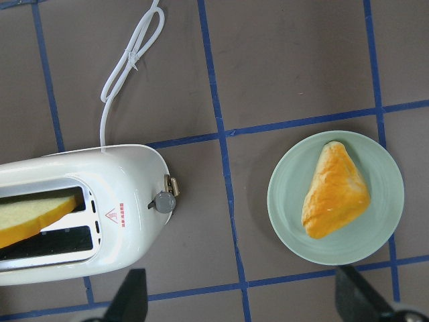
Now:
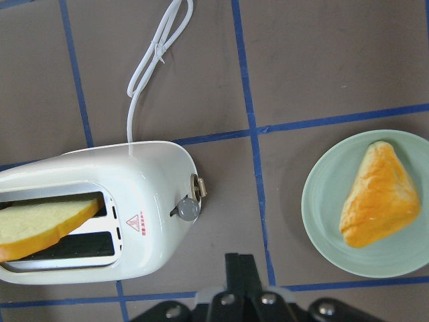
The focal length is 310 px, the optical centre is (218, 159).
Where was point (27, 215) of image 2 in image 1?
[5, 211]
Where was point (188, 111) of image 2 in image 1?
[160, 115]
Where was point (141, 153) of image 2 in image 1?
[117, 152]
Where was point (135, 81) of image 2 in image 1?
[108, 86]
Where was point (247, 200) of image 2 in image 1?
[217, 199]
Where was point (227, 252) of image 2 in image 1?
[199, 251]
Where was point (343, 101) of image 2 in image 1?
[300, 106]
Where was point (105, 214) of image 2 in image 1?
[84, 209]
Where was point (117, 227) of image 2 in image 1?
[96, 221]
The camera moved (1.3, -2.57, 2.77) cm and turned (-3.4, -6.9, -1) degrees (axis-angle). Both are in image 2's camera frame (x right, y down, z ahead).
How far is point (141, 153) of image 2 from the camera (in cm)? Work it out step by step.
In image 1: (117, 152)
Lens distortion: small
Corrected for the turn = (117, 152) rotated by (3.4, 6.9, 1) degrees = (157, 133)
Parallax in y = 133 - 153 = -20 px
Pixels from centre = 133 - 159 = -26 px
Depth = (focal length * move down - pixels from centre * move ahead) / parallax = (310 * (-2.57) - (-26) * 2.77) / (-20) = (-796.7 - (-72.02)) / (-20) = -724.68 / (-20) = 36.2 cm
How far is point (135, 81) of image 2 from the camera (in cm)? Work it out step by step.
In image 1: (108, 86)
Lens distortion: small
Corrected for the turn = (108, 86) rotated by (3.4, 6.9, 1) degrees = (149, 68)
Parallax in x = 149 - 135 = 14 px
Pixels from centre = 149 - 218 = -69 px
Depth = (focal length * move right - pixels from centre * move ahead) / parallax = (310 * 1.3 - (-69) * 2.77) / 14 = (403 - (-191.13)) / 14 = 594.13 / 14 = 42.4 cm
